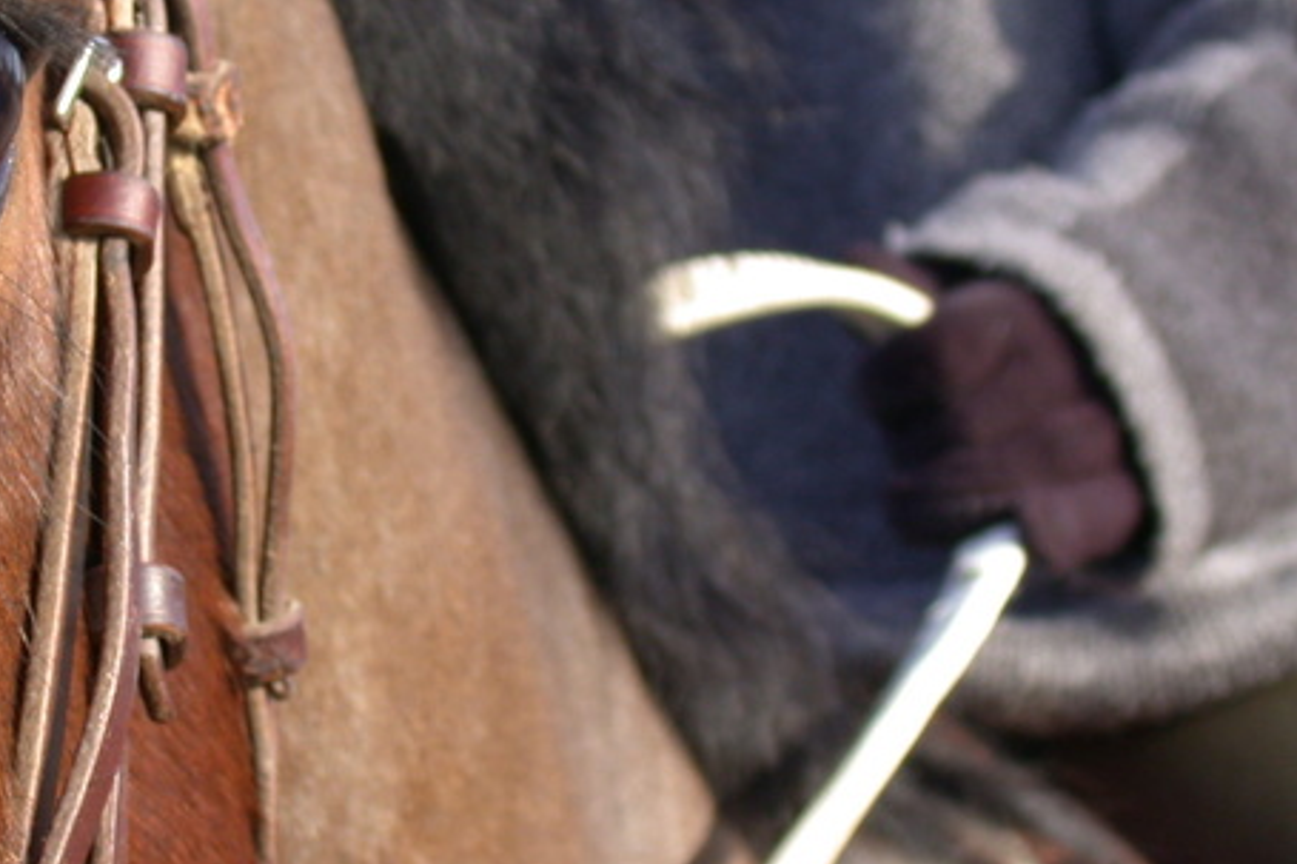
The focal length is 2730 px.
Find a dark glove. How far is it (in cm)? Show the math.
Pixel: (1001, 426)
Edge pixels: (870, 255), (1110, 557)
Apparent span = sqrt((1110 - 870)**2 + (557 - 255)**2) = 386 px
True span ~ 11.0 cm
Distance from the camera = focal length * true span / apparent span = 2730 * 11.0 / 386 = 77.8 cm
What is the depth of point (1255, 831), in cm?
90.1
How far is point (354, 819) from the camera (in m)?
0.557
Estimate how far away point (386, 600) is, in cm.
56.9
